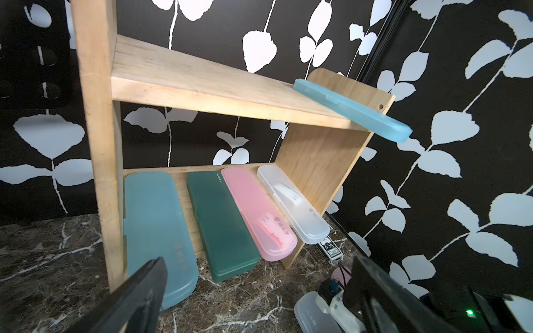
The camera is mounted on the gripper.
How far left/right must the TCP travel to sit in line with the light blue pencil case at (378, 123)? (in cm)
16.1 cm right
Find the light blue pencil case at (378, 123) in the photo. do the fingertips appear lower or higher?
Lower
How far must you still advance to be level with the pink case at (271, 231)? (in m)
0.174 m
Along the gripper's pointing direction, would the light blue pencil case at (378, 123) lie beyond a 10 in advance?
No
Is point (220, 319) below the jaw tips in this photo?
Yes
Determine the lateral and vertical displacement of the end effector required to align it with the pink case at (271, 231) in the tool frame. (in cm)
1.6 cm right, 15.8 cm down
